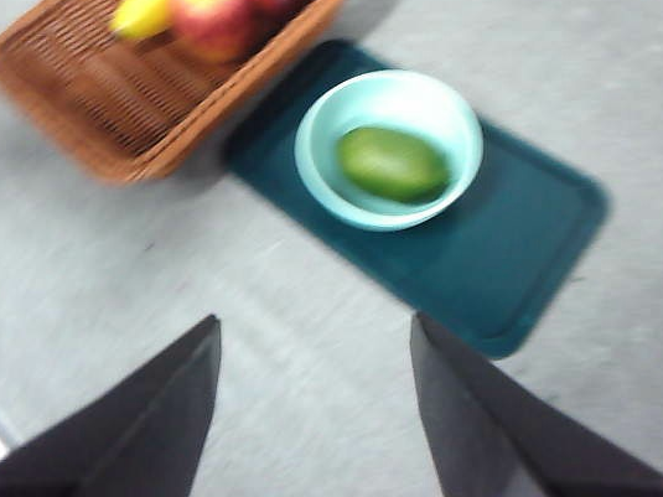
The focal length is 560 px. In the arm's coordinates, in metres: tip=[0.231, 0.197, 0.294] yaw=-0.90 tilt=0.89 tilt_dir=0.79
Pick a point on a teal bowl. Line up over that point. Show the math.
Teal bowl: pixel (393, 99)
Spot straight below the gripper: (367, 450)
Error right in the image ≈ 0.031 m
Error up in the image ≈ 0.237 m
Image right, in the arm's axes = (cos(yaw), sin(yaw)) = (cos(-0.90), sin(-0.90)) = (0.622, -0.783)
Image up, in the arm's axes = (-sin(yaw), cos(yaw)) = (0.783, 0.622)
Move = error right * image right + error up * image up = 0.031 * (0.622, -0.783) + 0.237 * (0.783, 0.622) = (0.205, 0.123) m
New position = tip + move = (0.231, 0.197) + (0.205, 0.123) = (0.436, 0.320) m
Distance to move = sqrt(0.205^2 + 0.123^2) = 0.239 m
Lined up before moving (within 0.02 m)? 0.239 >= 0.02, so no
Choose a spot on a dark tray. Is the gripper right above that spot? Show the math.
Dark tray: pixel (483, 267)
Spot straight below the gripper: (367, 450)
Error right in the image ≈ 0.087 m
Error up in the image ≈ 0.117 m
Image right, in the arm's axes = (cos(yaw), sin(yaw)) = (cos(-0.90), sin(-0.90)) = (0.622, -0.783)
Image up, in the arm's axes = (-sin(yaw), cos(yaw)) = (0.783, 0.622)
Move = error right * image right + error up * image up = 0.087 * (0.622, -0.783) + 0.117 * (0.783, 0.622) = (0.146, 0.005) m
New position = tip + move = (0.231, 0.197) + (0.146, 0.005) = (0.377, 0.202) m
Distance to move = sqrt(0.146^2 + 0.005^2) = 0.146 m
Lined up (within 0.02 m)? 0.146 >= 0.02, so no
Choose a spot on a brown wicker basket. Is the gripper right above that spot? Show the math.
Brown wicker basket: pixel (128, 107)
Spot straight below the gripper: (367, 450)
Error right in the image ≈ -0.194 m
Error up in the image ≈ 0.267 m
Image right, in the arm's axes = (cos(yaw), sin(yaw)) = (cos(-0.90), sin(-0.90)) = (0.622, -0.783)
Image up, in the arm's axes = (-sin(yaw), cos(yaw)) = (0.783, 0.622)
Move = error right * image right + error up * image up = -0.194 * (0.622, -0.783) + 0.267 * (0.783, 0.622) = (0.088, 0.318) m
New position = tip + move = (0.231, 0.197) + (0.088, 0.318) = (0.319, 0.515) m
Distance to move = sqrt(0.088^2 + 0.318^2) = 0.330 m
Lined up (within 0.02 m)? 0.330 >= 0.02, so no
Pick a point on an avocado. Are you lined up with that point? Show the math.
Avocado: pixel (390, 162)
Spot straight below the gripper: (367, 450)
Error right in the image ≈ 0.025 m
Error up in the image ≈ 0.177 m
Image right, in the arm's axes = (cos(yaw), sin(yaw)) = (cos(-0.90), sin(-0.90)) = (0.622, -0.783)
Image up, in the arm's axes = (-sin(yaw), cos(yaw)) = (0.783, 0.622)
Move = error right * image right + error up * image up = 0.025 * (0.622, -0.783) + 0.177 * (0.783, 0.622) = (0.154, 0.091) m
New position = tip + move = (0.231, 0.197) + (0.154, 0.091) = (0.385, 0.288) m
Distance to move = sqrt(0.154^2 + 0.091^2) = 0.179 m
Lined up (within 0.02 m)? 0.179 >= 0.02, so no
